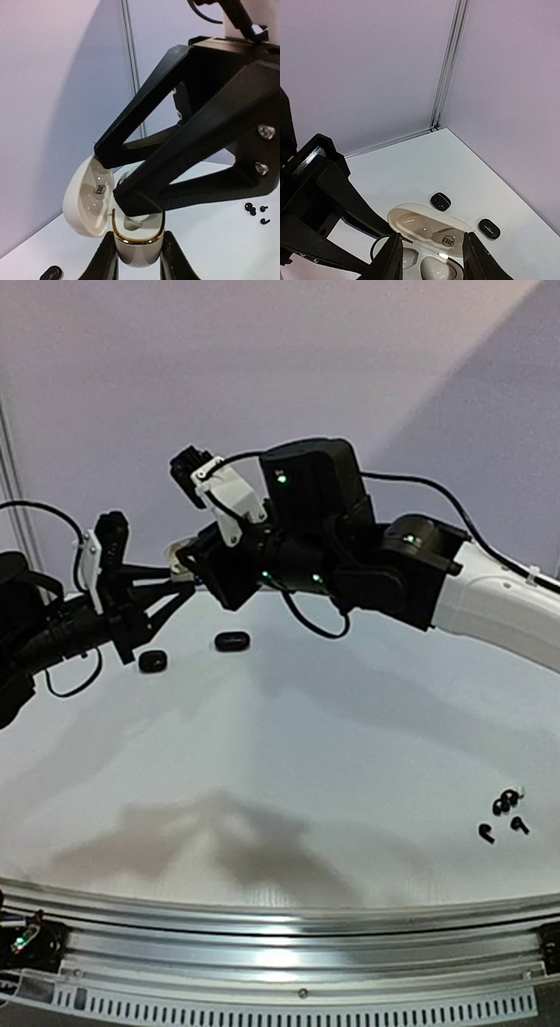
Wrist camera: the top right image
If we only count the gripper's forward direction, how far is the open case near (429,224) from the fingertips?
About 0.7in along the axis.
